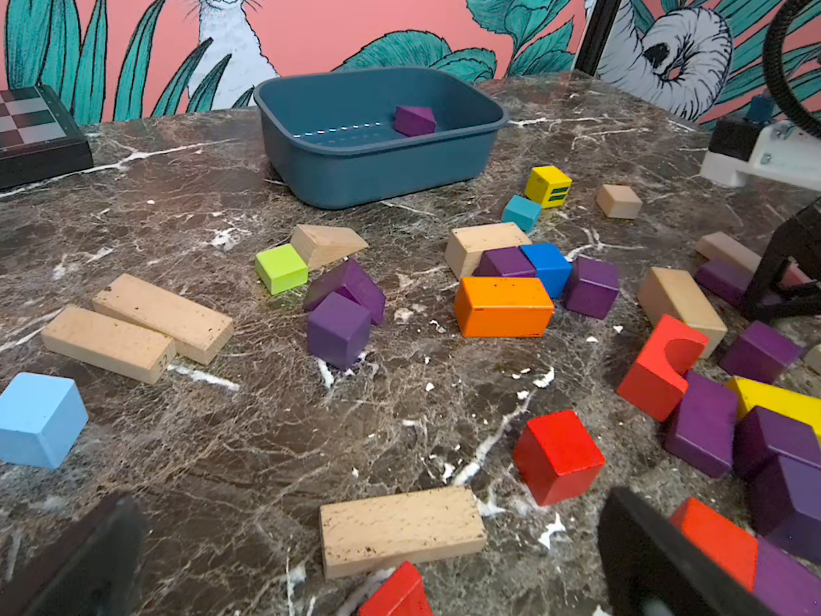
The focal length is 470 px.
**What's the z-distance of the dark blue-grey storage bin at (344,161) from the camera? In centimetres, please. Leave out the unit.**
40.0

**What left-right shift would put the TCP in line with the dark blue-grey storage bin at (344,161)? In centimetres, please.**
2.0 left

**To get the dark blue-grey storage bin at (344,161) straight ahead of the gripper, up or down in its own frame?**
down

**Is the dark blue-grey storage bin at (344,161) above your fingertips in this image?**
yes

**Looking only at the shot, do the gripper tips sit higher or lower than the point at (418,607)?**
higher

